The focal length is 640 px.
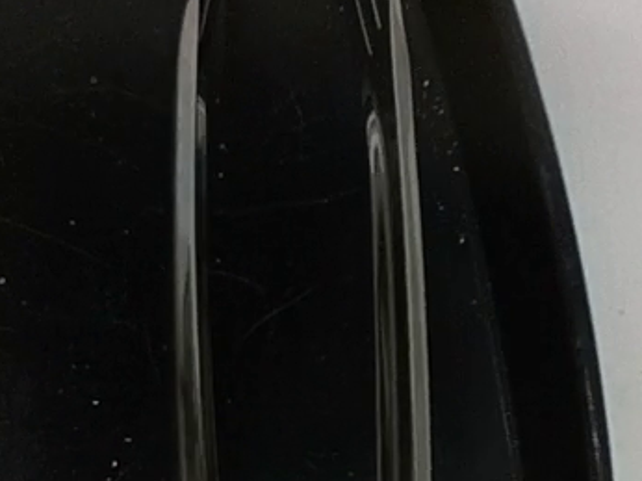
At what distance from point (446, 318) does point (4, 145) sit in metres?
0.120

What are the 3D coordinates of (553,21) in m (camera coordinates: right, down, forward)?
(0.064, -0.062, 0.163)

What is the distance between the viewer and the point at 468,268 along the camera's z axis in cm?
15.4

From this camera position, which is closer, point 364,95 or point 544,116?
point 544,116

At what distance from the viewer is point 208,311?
14.9 cm

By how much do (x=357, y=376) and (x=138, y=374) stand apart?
0.173 ft

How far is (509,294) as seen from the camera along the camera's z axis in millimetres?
148

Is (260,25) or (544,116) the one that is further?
(260,25)

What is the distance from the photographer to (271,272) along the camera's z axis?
0.493 feet

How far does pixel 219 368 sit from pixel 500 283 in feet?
0.231

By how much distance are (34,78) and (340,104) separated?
7.9cm

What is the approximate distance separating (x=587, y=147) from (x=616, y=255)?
0.097 feet

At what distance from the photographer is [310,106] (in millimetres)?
155

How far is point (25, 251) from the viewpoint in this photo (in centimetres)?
14.7

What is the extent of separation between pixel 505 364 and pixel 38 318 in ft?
0.382

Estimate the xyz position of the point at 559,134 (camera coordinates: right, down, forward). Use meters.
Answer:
(0.062, -0.029, 0.160)

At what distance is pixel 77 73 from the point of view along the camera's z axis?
0.499ft

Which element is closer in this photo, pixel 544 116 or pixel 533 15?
pixel 544 116

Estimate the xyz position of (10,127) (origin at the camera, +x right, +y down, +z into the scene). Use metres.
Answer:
(-0.079, -0.031, 0.150)

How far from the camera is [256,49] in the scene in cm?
15.5

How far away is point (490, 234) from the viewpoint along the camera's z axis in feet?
0.495
